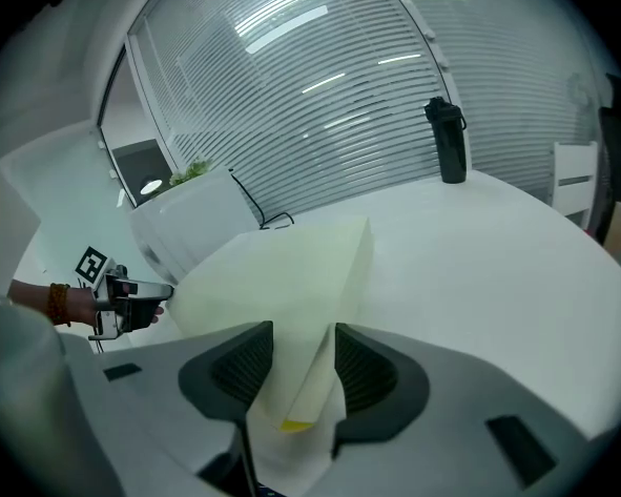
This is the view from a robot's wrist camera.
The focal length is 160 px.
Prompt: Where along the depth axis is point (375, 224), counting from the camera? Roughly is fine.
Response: roughly 31 centimetres

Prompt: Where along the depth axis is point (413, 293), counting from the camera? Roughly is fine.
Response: roughly 16 centimetres

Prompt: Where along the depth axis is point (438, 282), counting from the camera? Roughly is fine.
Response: roughly 15 centimetres

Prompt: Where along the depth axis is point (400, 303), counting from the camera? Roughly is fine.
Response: roughly 16 centimetres

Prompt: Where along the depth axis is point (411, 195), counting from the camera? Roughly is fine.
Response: roughly 35 centimetres

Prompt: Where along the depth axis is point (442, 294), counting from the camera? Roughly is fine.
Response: roughly 14 centimetres

